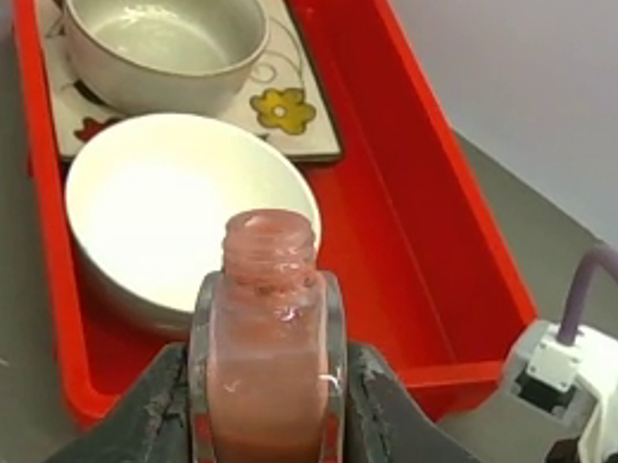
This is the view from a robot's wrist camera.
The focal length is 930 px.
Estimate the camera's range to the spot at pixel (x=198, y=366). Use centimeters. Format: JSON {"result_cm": 11.8}
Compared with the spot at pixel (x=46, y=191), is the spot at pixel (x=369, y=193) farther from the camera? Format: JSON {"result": true}
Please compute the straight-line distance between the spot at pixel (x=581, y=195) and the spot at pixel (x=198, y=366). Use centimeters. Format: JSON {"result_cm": 73.8}
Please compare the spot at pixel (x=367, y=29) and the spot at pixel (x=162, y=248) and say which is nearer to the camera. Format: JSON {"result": "spot at pixel (x=162, y=248)"}
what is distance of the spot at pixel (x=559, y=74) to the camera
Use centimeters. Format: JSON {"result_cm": 76.9}
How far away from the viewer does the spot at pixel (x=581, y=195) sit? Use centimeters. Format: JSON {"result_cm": 81.1}
